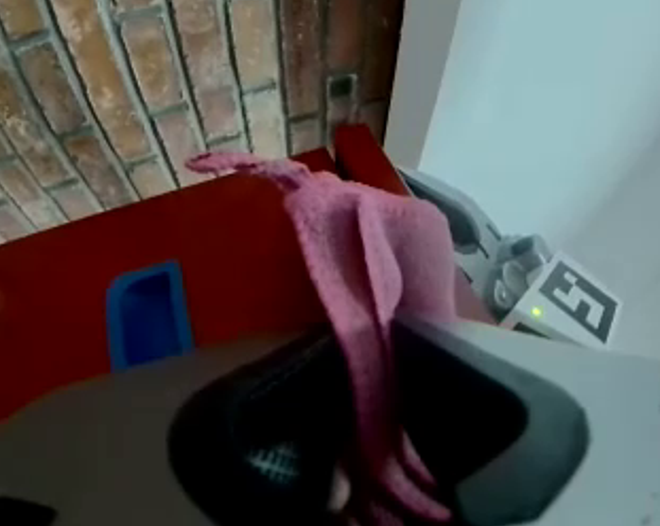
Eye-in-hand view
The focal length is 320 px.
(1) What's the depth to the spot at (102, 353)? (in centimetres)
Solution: Approx. 13.2 centimetres
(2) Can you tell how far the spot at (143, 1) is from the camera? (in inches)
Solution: Approx. 8.9 inches
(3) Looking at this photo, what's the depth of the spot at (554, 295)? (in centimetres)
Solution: Approx. 18.0 centimetres
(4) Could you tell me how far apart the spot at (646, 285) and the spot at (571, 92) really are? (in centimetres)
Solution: Approx. 195.2 centimetres
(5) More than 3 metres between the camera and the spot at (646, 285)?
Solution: No
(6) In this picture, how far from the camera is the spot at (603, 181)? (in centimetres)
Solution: Approx. 109.7 centimetres
